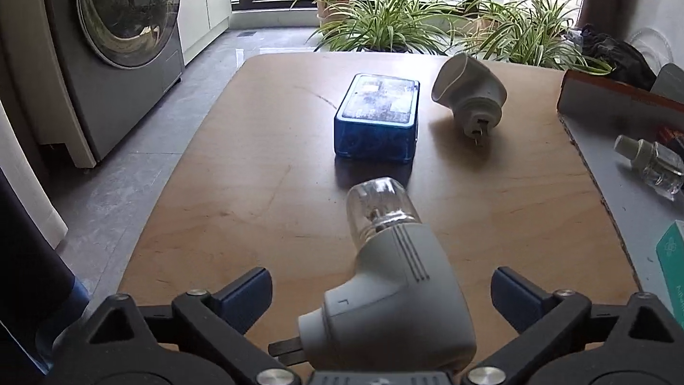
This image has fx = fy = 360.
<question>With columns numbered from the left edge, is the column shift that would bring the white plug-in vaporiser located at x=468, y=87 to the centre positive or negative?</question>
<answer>Negative.</answer>
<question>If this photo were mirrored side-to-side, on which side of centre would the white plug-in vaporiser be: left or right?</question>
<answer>Left.</answer>
